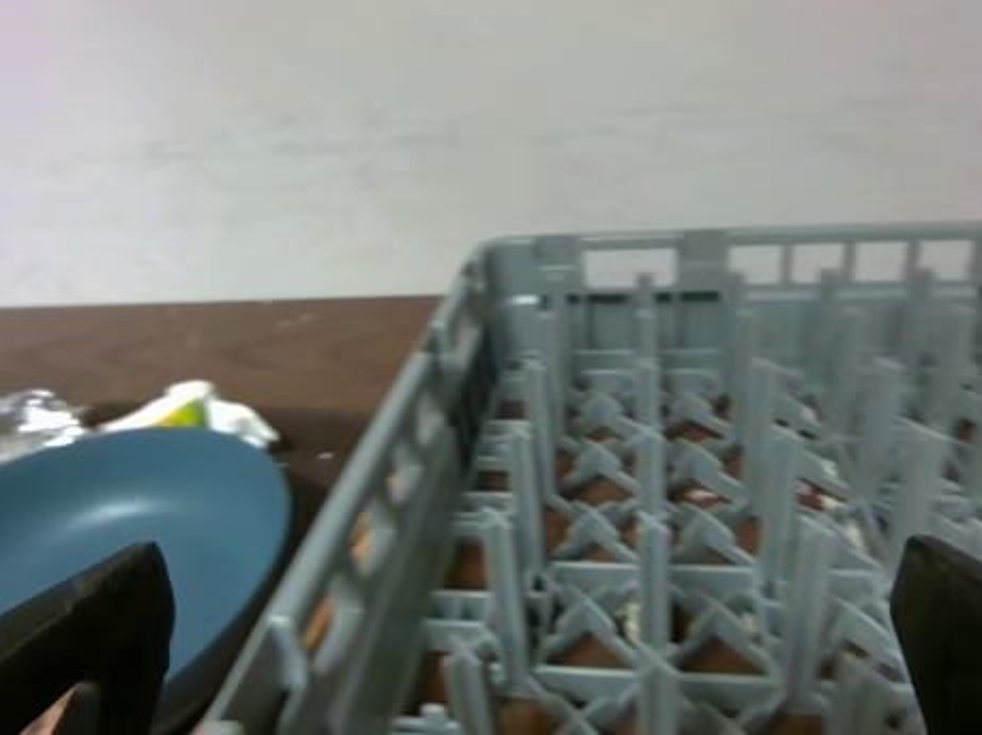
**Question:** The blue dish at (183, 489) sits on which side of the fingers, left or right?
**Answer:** I'm going with left.

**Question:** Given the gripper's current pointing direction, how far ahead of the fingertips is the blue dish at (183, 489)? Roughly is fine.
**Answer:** Something like 24 centimetres.

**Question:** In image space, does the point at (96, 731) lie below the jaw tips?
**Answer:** Yes.

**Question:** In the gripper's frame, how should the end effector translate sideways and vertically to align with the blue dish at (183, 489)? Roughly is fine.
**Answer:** The gripper should go 20 centimetres left and 16 centimetres down.

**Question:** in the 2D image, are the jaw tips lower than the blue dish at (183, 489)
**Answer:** Yes.

